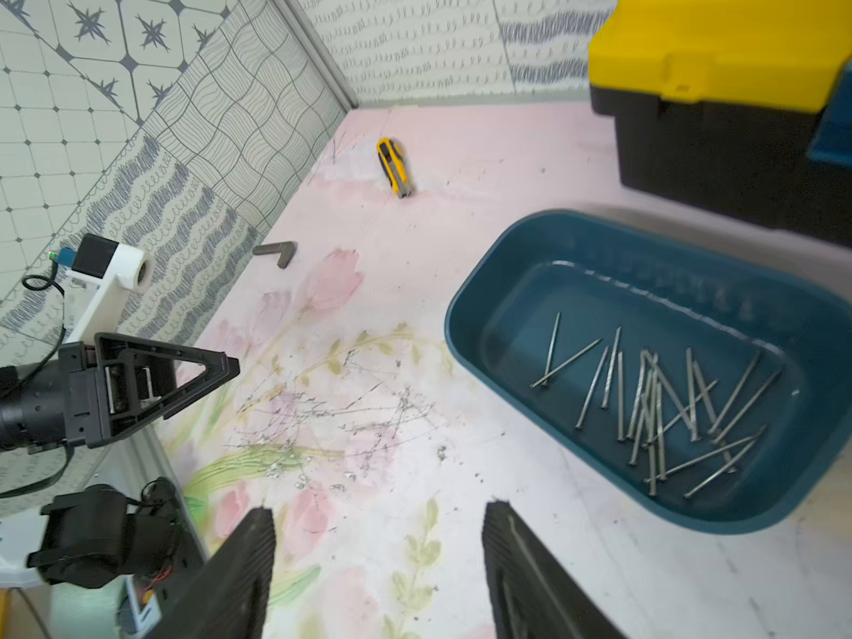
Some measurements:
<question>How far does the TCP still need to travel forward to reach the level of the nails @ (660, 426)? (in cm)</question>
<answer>15.1 centimeters</answer>
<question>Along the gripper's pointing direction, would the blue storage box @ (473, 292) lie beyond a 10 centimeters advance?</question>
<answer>yes</answer>
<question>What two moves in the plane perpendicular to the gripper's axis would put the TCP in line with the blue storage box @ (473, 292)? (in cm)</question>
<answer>right 9.5 centimeters, down 5.3 centimeters</answer>
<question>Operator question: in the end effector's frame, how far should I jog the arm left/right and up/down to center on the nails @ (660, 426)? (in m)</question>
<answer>right 0.215 meters, down 0.105 meters</answer>
